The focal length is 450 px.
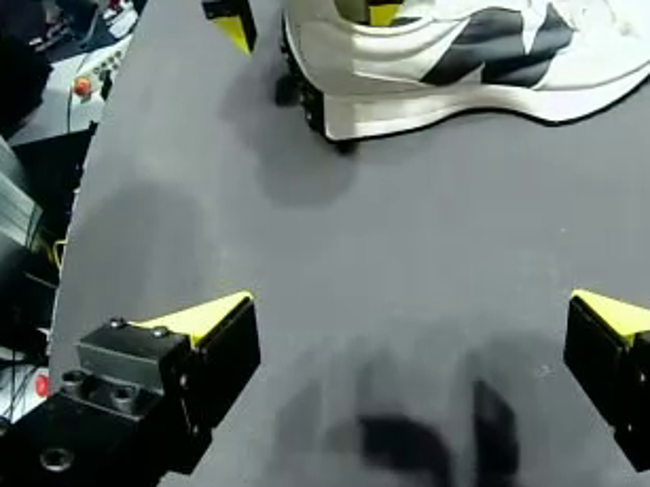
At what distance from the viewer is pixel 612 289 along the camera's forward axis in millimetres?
218

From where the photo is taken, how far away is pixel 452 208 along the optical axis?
0.263m

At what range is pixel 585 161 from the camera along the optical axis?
252 millimetres

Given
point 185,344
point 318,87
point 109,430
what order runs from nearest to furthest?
1. point 109,430
2. point 185,344
3. point 318,87

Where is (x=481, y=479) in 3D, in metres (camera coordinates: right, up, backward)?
(0.072, -0.127, -0.201)

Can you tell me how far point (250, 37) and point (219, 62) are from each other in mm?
112

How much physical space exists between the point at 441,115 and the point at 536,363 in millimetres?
168

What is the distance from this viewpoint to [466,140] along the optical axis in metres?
0.278

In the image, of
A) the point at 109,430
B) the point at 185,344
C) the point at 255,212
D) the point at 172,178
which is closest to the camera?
the point at 109,430

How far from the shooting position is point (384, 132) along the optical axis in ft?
0.945

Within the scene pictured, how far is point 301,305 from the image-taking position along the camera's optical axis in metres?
0.261

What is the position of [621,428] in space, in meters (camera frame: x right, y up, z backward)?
(0.056, -0.042, -0.072)

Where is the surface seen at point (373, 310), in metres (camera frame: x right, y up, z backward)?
(0.026, -0.038, -0.250)

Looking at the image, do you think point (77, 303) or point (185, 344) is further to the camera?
point (77, 303)

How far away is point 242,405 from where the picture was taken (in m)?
0.245

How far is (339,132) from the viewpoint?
0.961 ft

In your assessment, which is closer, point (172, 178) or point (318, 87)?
point (318, 87)

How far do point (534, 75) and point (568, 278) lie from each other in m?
0.128

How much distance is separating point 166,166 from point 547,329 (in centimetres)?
28.1

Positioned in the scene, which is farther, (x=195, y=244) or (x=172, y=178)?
(x=172, y=178)

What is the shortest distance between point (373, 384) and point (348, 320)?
39 millimetres

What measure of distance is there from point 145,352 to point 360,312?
0.593ft

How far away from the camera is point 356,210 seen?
276mm
